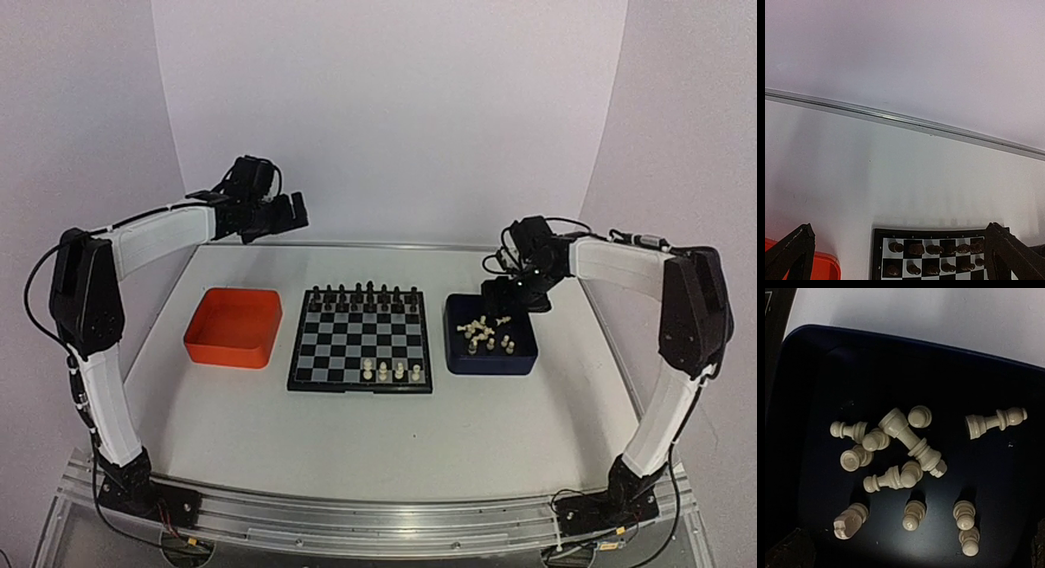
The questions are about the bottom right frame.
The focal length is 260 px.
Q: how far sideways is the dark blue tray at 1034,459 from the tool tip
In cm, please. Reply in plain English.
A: 8.2cm right or so.
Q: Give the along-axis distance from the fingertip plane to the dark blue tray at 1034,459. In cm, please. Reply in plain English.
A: It's 8.0cm.
